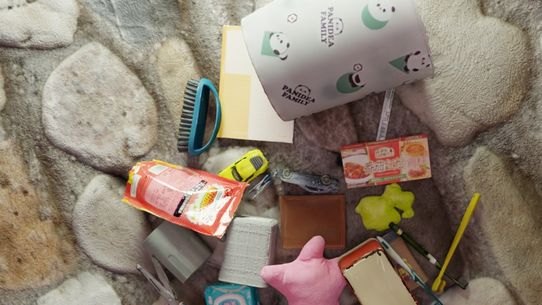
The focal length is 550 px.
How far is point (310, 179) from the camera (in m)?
0.964
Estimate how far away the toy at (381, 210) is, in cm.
98.2
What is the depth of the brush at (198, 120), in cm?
99.3
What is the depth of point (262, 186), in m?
0.994
